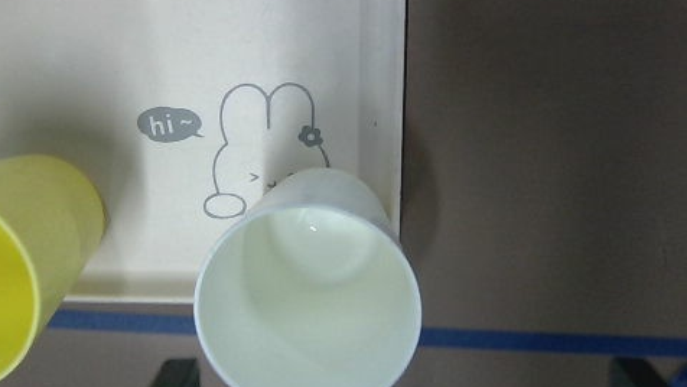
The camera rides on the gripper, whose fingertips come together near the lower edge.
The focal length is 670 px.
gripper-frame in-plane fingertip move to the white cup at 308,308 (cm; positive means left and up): (3.6, -3.5)
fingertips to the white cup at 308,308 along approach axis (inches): 5.1
